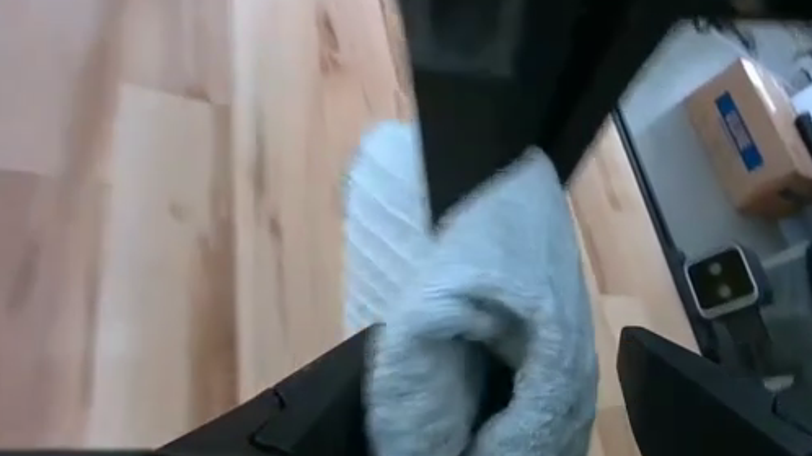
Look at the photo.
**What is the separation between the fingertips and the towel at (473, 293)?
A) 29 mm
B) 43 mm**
A) 29 mm

